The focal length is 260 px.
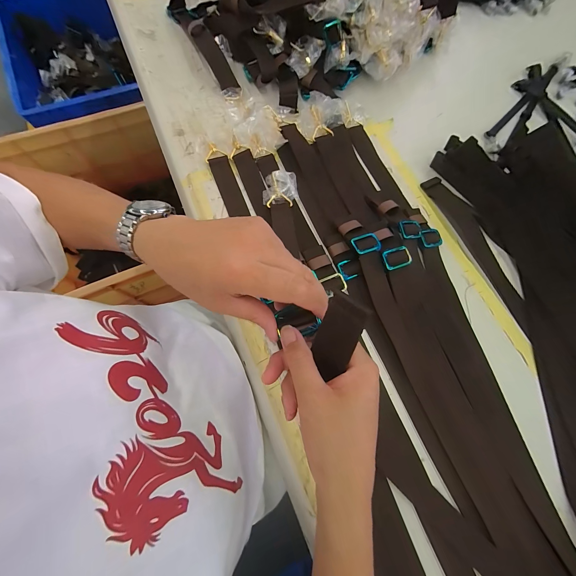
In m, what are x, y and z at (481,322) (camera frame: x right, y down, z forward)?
(0.309, 0.055, 0.416)

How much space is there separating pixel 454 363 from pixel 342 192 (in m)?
0.328

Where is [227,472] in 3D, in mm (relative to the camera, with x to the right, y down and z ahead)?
(-55, 168, 237)

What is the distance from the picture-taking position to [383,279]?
1.341 feet

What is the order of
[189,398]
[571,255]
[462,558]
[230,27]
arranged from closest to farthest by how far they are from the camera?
1. [189,398]
2. [462,558]
3. [571,255]
4. [230,27]

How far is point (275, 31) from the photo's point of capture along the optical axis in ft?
1.663

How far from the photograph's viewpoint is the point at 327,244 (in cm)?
42.6

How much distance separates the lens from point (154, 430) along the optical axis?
22.7 centimetres

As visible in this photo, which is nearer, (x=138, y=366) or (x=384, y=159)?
(x=138, y=366)

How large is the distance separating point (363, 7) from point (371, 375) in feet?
2.052

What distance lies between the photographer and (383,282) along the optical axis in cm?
40.8

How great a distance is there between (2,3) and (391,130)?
1.649m

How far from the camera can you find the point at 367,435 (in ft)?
0.615

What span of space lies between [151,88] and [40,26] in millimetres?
1164

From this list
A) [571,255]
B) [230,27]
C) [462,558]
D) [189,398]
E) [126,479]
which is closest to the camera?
[126,479]

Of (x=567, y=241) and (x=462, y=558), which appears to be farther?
(x=567, y=241)

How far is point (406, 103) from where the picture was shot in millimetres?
550

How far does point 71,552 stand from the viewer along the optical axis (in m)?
0.144

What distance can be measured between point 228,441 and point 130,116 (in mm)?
1126

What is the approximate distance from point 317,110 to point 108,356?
503 mm

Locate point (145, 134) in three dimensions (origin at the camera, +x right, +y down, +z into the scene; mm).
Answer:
(-550, -590, 1003)

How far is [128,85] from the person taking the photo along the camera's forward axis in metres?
0.926
